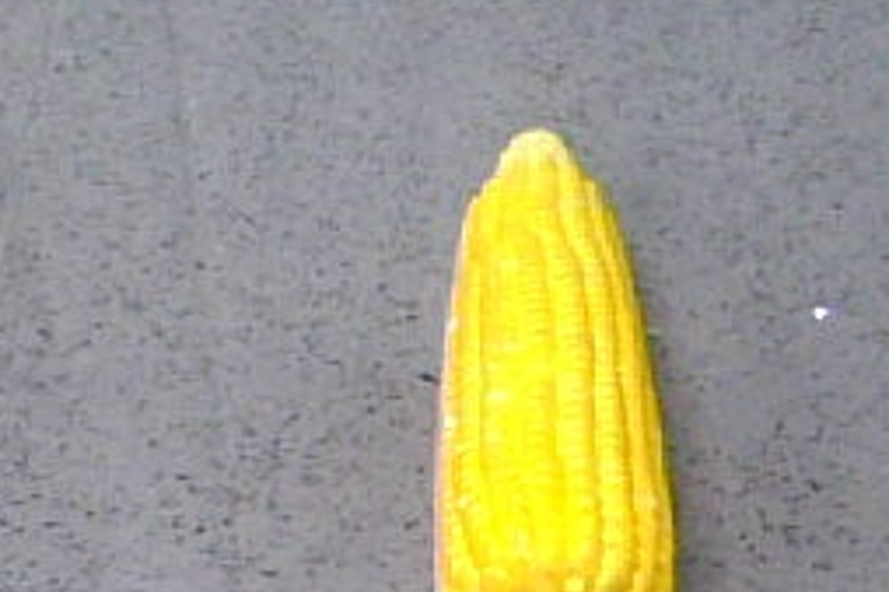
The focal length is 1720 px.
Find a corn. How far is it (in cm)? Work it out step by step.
Position in the image: (558, 534)
Edges: (442, 409), (656, 409)
Size in pixels = 656 - 442 = 214 px
Physical size ≈ 4.7 cm
Distance from the camera = focal length · physical size / size in pixels = 1720 · 4.7 / 214 = 37.8 cm
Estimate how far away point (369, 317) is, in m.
0.468
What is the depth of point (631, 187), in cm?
50.2
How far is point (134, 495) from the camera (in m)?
0.424
